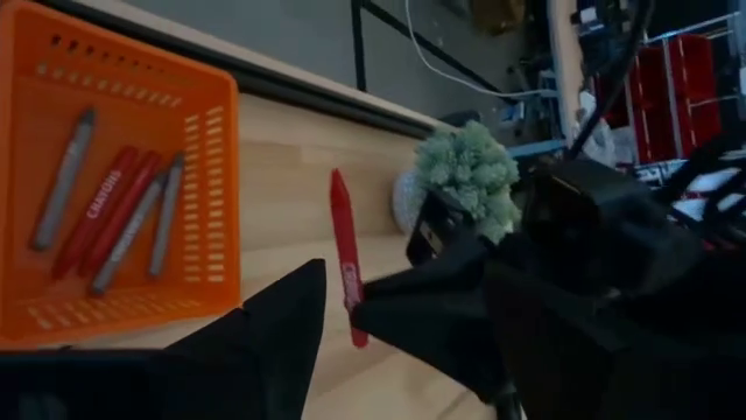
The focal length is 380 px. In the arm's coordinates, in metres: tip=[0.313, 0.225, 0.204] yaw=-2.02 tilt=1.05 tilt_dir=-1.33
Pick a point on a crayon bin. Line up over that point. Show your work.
Crayon bin: pixel (34, 309)
Going straight down, the gripper lands at: (127, 292)
Error right in the image ~ -0.042 m
Error up in the image ~ -0.010 m
Image right, in the arm's axes = (cos(yaw), sin(yaw)) = (cos(-2.02), sin(-2.02)) = (-0.434, -0.901)
Image up, in the arm's axes = (-sin(yaw), cos(yaw)) = (0.901, -0.434)
Move = error right * image right + error up * image up = -0.042 * (-0.434, -0.901) + (-0.010) * (0.901, -0.434) = (0.009, 0.042) m
Target = tip + move = (0.313, 0.225) + (0.009, 0.042) = (0.322, 0.267) m
Length of the move = sqrt(0.009**2 + 0.042**2) = 0.043 m
Lined up before moving (within 0.02 m)? 0.043 >= 0.02, so no
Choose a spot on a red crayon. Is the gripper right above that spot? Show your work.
Red crayon: pixel (343, 239)
Going straight down, the gripper lands at: (127, 292)
Error right in the image ~ 0.009 m
Error up in the image ~ 0.016 m
Image right, in the arm's axes = (cos(yaw), sin(yaw)) = (cos(-2.02), sin(-2.02)) = (-0.434, -0.901)
Image up, in the arm's axes = (-sin(yaw), cos(yaw)) = (0.901, -0.434)
Move = error right * image right + error up * image up = 0.009 * (-0.434, -0.901) + 0.016 * (0.901, -0.434) = (0.011, -0.015) m
Target = tip + move = (0.313, 0.225) + (0.011, -0.015) = (0.324, 0.210) m
Length of the move = sqrt(0.011**2 + (-0.015)**2) = 0.019 m
Lined up (within 0.02 m)? 0.019 < 0.02, so yes
